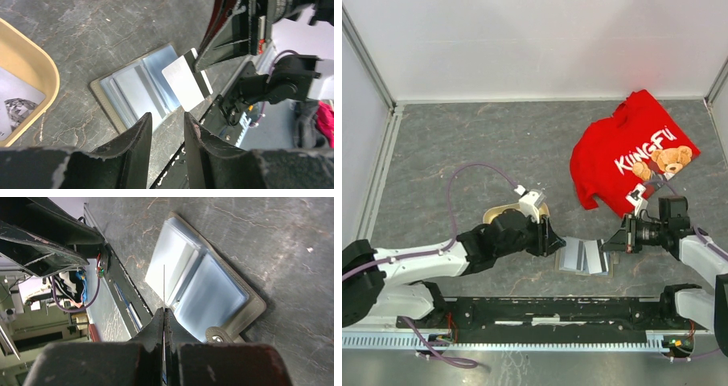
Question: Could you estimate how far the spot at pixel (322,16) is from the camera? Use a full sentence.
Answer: Along the camera's viewing axis, the spot at pixel (322,16) is 21.7 cm out.

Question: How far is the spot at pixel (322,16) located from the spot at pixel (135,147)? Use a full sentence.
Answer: The estimated distance from the spot at pixel (135,147) to the spot at pixel (322,16) is 28.4 cm.

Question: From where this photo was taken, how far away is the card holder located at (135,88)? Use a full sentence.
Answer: The card holder located at (135,88) lies at roughly 22.9 cm from the camera.

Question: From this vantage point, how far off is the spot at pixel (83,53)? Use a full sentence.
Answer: The scene depth at the spot at pixel (83,53) is 21.2 cm.

